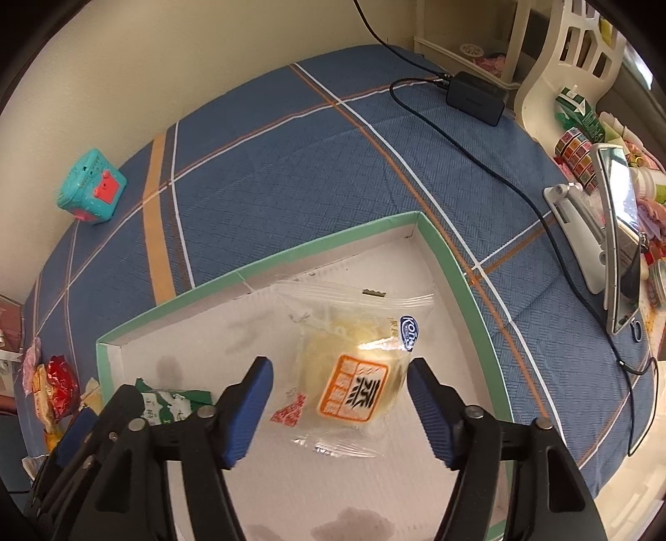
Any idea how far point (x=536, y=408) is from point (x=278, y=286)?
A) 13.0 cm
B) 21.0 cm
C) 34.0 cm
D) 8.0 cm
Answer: B) 21.0 cm
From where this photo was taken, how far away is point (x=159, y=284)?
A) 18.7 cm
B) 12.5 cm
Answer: A) 18.7 cm
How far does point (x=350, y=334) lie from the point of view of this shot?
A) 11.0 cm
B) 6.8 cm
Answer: A) 11.0 cm
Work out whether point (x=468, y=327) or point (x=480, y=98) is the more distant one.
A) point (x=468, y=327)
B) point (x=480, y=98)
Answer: B) point (x=480, y=98)
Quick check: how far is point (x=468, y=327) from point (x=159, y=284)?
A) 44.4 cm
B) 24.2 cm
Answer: B) 24.2 cm
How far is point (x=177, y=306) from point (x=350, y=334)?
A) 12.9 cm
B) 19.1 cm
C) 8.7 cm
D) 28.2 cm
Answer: A) 12.9 cm
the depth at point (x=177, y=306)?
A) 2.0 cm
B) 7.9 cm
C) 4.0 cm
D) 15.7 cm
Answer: D) 15.7 cm
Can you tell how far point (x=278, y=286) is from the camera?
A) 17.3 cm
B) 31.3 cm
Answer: A) 17.3 cm
